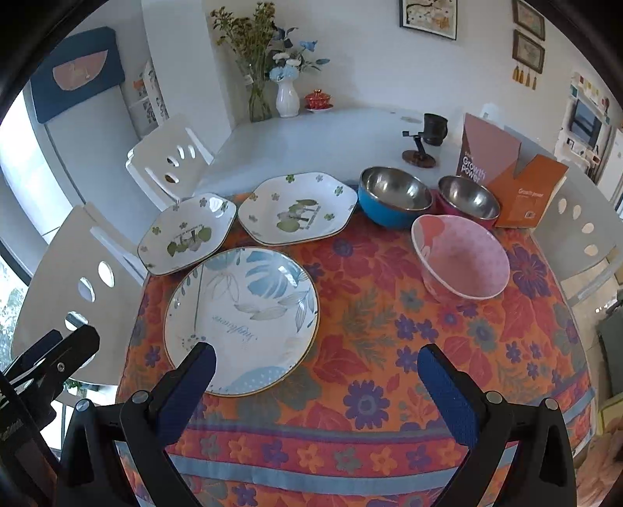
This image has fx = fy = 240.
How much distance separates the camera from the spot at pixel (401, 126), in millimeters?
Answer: 670 mm
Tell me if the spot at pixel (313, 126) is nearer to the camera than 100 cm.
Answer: yes
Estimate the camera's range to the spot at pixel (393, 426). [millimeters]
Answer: 190 mm
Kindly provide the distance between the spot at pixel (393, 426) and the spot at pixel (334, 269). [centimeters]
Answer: 20.0 cm
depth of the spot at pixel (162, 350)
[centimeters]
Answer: 25.0 cm
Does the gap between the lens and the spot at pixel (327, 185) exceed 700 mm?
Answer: no
